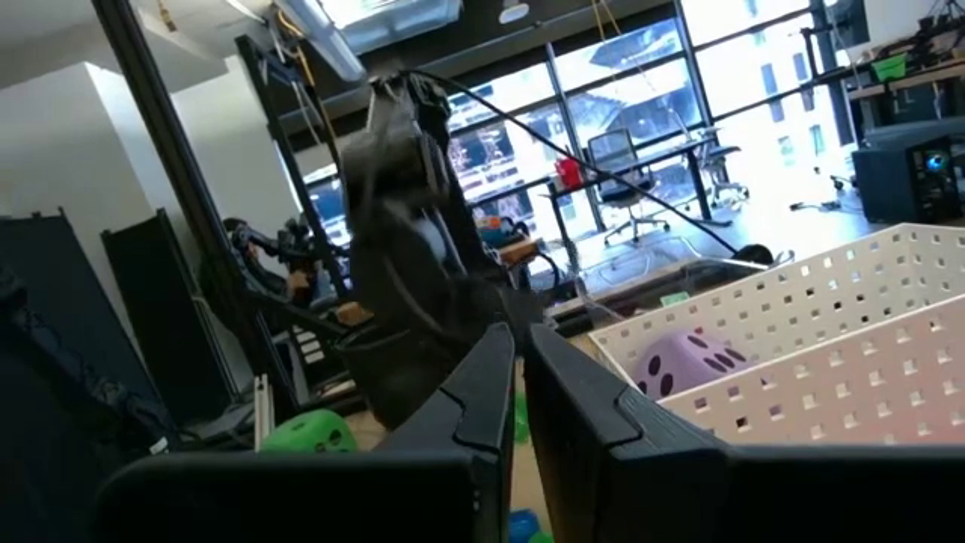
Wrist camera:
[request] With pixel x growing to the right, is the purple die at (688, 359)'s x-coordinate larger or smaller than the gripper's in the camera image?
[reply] Larger.
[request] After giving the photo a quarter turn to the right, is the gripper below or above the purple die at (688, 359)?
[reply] Above.
